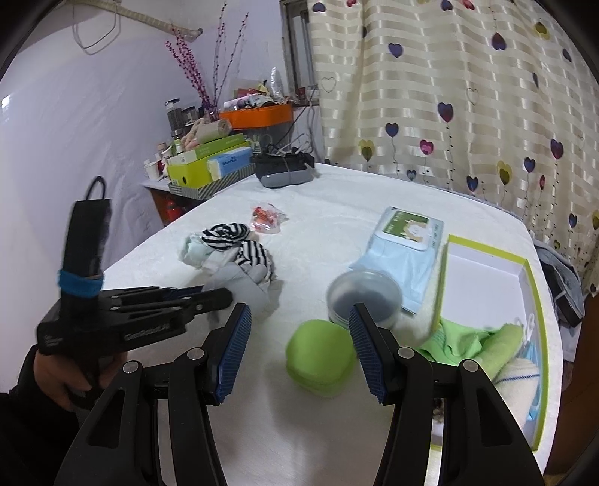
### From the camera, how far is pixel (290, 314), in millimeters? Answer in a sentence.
It's 259 millimeters away.

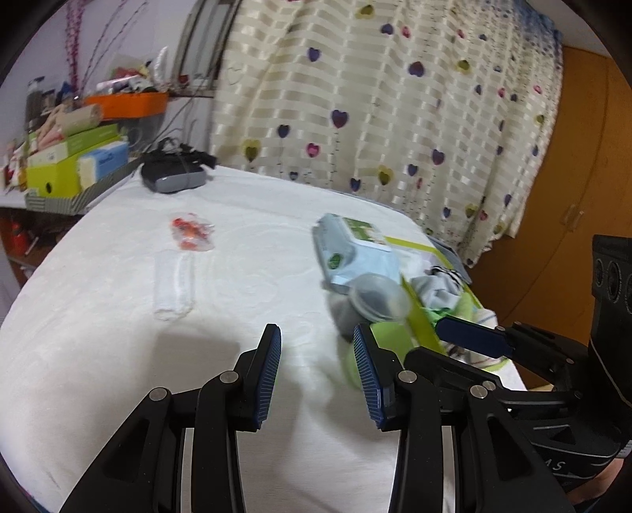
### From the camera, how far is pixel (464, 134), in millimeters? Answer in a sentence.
It's 717 millimeters away.

